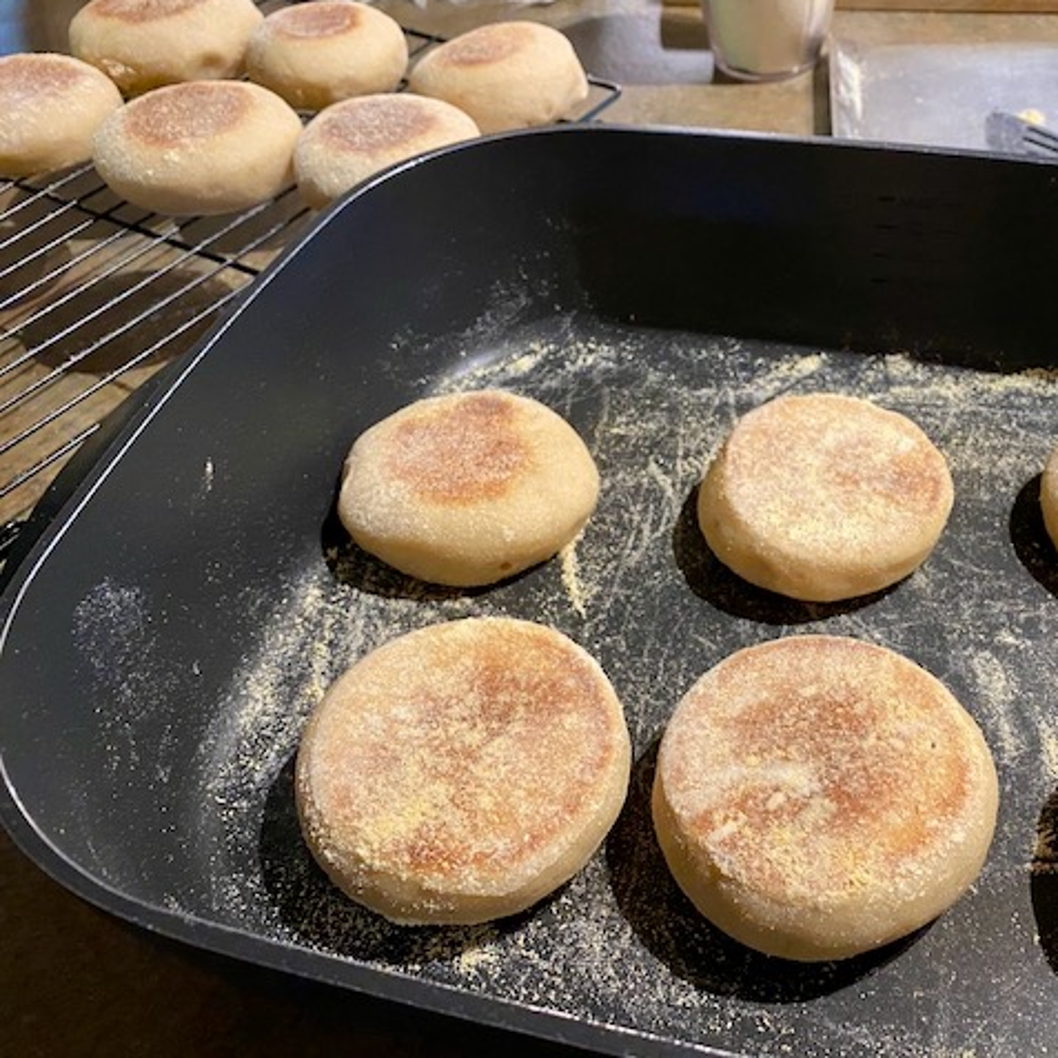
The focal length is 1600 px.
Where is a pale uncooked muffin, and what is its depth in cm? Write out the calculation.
Position in the image: (821, 797)
Opposite edges: (657, 784), (994, 810)
Span in the image = sqrt((994 - 657)^2 + (810 - 784)^2) = 338 px
Physical span: about 8.9 cm
Depth = focal length * physical span / span in the image = 1600 * 8.9 / 338 = 42.1 cm
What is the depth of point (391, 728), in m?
0.44
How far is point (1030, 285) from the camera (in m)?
0.54
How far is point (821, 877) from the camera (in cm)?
40.4
